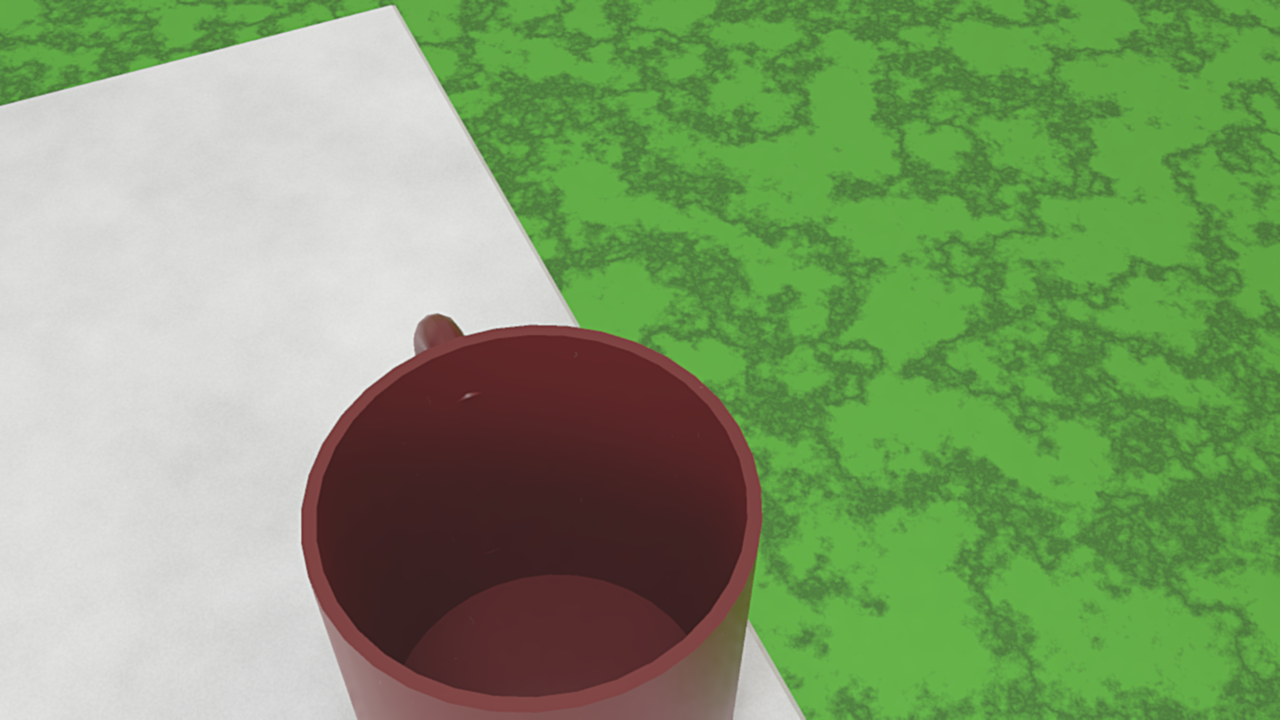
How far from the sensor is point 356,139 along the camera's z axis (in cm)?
49.8

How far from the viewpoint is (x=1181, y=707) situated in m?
1.126

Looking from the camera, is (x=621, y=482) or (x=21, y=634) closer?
(x=621, y=482)

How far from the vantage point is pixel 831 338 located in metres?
1.377

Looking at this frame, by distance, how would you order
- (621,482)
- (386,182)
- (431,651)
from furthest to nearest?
(386,182) > (431,651) > (621,482)

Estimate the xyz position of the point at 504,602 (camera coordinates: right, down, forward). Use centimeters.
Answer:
(-3.7, 6.6, 37.2)

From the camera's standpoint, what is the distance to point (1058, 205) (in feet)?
4.932

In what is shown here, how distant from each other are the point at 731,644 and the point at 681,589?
8.1 centimetres

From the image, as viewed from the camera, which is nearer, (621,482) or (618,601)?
(621,482)

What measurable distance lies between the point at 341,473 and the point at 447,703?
2.48 inches

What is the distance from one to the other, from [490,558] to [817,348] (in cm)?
102.9

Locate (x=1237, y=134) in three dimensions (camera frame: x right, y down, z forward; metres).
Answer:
(0.696, -0.263, 1.582)

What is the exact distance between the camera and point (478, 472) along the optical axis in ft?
1.093

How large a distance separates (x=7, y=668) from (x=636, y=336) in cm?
103.1

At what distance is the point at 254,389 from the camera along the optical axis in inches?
16.67

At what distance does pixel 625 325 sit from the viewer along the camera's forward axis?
54.50 inches

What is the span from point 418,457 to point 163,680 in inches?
4.27

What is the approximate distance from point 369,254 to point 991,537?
89.2cm

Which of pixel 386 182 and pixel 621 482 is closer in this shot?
pixel 621 482

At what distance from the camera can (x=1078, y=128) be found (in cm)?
158.6

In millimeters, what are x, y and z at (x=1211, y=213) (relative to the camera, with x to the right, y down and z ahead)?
(630, -162, 1498)

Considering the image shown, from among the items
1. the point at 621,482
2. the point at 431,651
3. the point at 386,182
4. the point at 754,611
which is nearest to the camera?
the point at 621,482

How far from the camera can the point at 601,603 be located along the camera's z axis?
373mm
